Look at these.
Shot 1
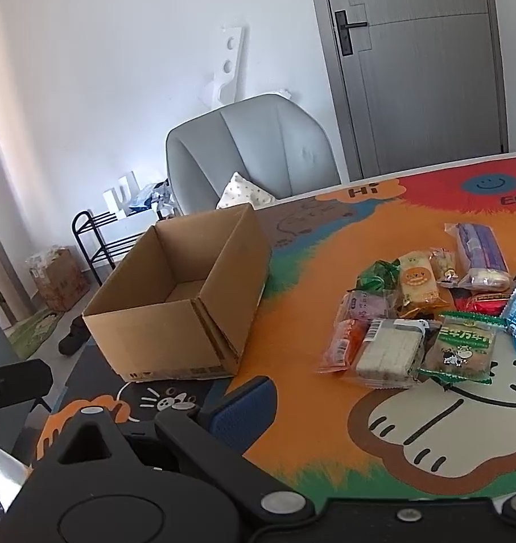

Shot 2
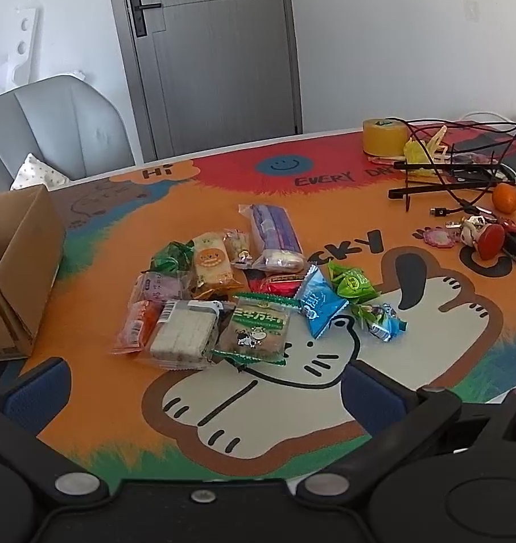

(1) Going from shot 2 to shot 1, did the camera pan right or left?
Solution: left
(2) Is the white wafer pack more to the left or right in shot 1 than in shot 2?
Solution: right
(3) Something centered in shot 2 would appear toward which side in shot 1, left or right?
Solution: right
